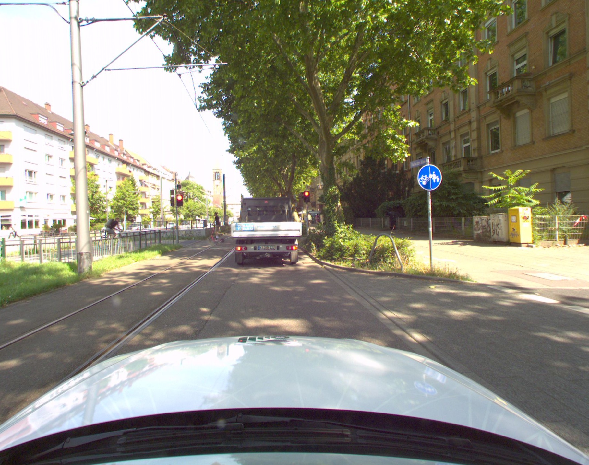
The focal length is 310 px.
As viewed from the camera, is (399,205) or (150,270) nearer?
(150,270)

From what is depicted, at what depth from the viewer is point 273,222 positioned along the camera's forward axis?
11.2m

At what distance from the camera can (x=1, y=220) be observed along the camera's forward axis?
3551cm

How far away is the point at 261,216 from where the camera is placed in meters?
11.7

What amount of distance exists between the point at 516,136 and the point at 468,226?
26.2ft

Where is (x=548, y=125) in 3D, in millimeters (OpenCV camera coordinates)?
(13289, -5682, 18117)

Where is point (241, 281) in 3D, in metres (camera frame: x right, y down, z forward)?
(-1.33, 1.16, 7.53)

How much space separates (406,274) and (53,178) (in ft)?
174

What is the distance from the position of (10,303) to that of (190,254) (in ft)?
26.8

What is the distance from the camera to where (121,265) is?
9742mm

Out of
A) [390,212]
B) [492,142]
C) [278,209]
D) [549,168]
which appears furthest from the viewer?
[390,212]

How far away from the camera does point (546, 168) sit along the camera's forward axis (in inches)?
723

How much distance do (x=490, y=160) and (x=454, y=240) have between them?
36.2 feet

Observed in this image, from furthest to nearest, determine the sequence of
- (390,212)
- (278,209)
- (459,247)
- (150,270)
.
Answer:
(390,212) → (459,247) → (278,209) → (150,270)

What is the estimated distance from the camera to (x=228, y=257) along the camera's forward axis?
12.0m

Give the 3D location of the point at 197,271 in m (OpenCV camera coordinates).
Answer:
(-2.86, 1.11, 8.88)

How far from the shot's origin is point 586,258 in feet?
30.9

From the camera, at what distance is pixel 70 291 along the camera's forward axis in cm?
645

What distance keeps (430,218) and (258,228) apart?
13422mm

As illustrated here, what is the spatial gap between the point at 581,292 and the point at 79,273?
34.9ft

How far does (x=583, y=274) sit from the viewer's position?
7.61 meters

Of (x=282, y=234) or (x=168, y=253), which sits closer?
(x=282, y=234)

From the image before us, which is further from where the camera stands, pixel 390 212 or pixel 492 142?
pixel 390 212
